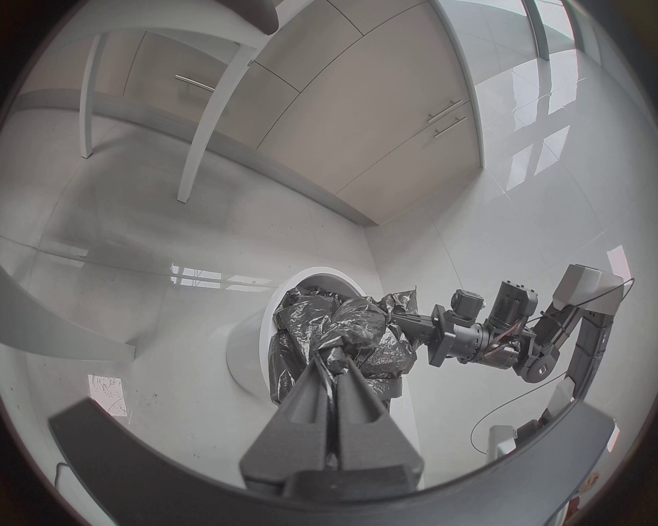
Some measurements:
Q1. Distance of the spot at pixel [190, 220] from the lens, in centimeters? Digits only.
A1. 36.9

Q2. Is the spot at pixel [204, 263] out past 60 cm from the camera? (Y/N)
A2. N

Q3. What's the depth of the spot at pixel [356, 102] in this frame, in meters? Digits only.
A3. 0.403

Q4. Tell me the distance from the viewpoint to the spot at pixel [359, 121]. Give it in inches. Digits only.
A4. 18.1

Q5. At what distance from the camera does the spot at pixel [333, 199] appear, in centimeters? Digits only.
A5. 85.5

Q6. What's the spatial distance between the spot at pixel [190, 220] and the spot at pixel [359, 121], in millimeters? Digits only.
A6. 562

